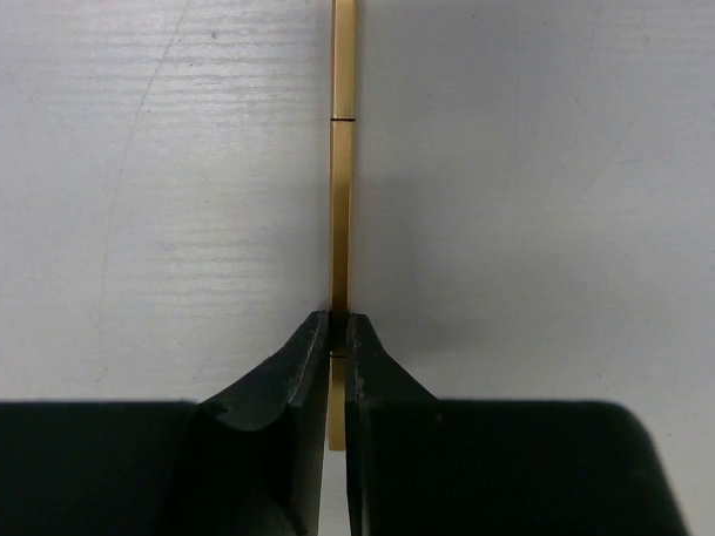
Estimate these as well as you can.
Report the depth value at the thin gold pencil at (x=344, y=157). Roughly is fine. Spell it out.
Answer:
Thirteen centimetres.
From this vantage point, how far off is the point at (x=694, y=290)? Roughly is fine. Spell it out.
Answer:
Fifteen centimetres.
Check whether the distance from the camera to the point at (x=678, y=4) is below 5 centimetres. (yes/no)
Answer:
No.
